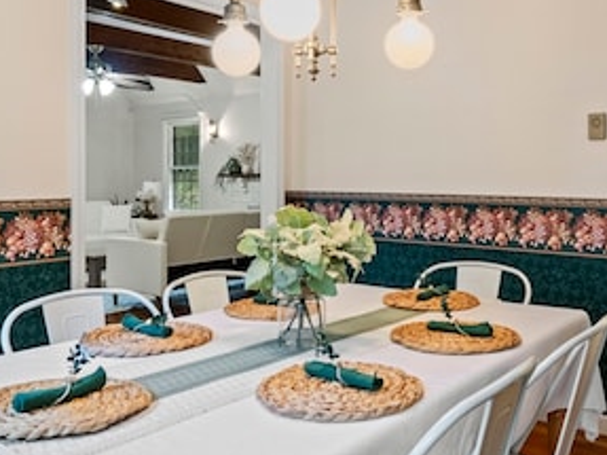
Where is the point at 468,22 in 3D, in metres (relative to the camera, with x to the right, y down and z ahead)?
(0.87, -1.08, 3.35)

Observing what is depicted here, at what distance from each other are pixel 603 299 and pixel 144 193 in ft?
25.8

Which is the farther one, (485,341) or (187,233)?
(187,233)

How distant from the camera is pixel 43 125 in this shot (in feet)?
9.56

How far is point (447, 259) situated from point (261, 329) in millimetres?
1720

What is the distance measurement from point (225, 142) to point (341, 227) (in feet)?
25.0

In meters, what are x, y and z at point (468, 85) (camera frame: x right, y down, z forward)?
(0.88, -0.75, 3.39)

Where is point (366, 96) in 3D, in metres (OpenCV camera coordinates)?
(0.38, -0.77, 3.80)

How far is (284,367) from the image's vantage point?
1.66 m

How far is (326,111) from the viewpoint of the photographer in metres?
4.00

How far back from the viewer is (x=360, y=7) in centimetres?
378

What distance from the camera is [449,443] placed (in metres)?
1.33

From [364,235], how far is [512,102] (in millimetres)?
1786

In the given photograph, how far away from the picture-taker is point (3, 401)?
53.0 inches

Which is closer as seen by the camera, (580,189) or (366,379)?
(366,379)

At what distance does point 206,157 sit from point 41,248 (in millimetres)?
6663

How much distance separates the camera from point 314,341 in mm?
1870

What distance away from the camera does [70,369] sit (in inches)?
63.1

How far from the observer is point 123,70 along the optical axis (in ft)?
24.4

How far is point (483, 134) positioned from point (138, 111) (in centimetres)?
795

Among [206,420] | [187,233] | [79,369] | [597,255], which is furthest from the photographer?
[187,233]

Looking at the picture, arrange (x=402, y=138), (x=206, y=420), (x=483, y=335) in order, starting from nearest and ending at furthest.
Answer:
(x=206, y=420) < (x=483, y=335) < (x=402, y=138)

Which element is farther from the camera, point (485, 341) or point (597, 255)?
point (597, 255)
